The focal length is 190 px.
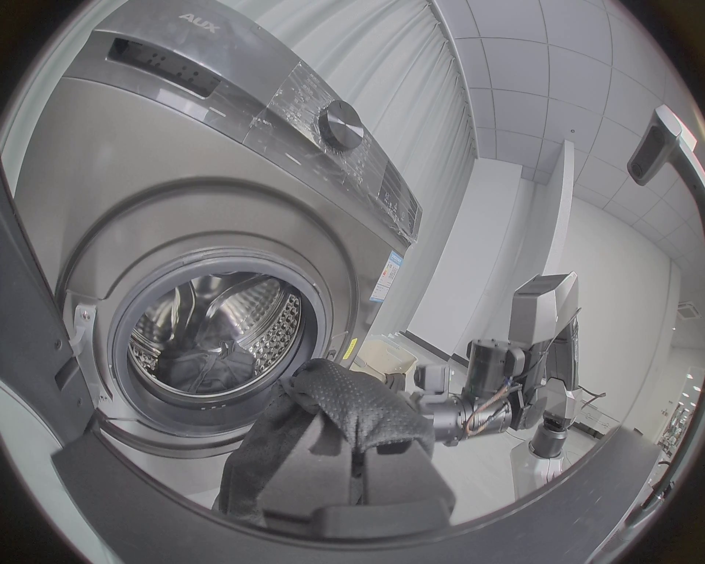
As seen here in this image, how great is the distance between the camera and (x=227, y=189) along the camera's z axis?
14.8cm

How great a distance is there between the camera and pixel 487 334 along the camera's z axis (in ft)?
7.172

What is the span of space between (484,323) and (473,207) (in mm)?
1621

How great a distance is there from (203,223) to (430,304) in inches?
104.14

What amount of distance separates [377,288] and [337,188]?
22.5 cm

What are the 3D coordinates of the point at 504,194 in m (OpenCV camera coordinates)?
(2.175, -1.250, 2.118)

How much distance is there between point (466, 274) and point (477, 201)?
3.620 feet

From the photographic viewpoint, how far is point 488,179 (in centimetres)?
224.1

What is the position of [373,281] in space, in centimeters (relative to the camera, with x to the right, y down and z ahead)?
(4.2, -0.1, 36.9)

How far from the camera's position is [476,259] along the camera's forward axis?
88.37 inches

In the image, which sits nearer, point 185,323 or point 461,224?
point 185,323

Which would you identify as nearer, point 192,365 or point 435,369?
point 435,369

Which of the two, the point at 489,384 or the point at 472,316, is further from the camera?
the point at 472,316

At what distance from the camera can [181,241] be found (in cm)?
13.7

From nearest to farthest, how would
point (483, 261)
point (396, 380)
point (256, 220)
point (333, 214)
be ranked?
point (256, 220) → point (333, 214) → point (396, 380) → point (483, 261)

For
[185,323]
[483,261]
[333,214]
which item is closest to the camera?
[333,214]

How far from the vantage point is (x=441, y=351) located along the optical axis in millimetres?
2318

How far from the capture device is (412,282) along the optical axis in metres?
2.059

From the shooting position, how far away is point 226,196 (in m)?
0.152

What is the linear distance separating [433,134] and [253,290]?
69.02 inches

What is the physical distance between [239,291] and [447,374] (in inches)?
19.91

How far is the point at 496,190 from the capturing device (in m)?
2.183

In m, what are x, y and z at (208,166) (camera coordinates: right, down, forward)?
(-0.120, -0.096, 0.120)
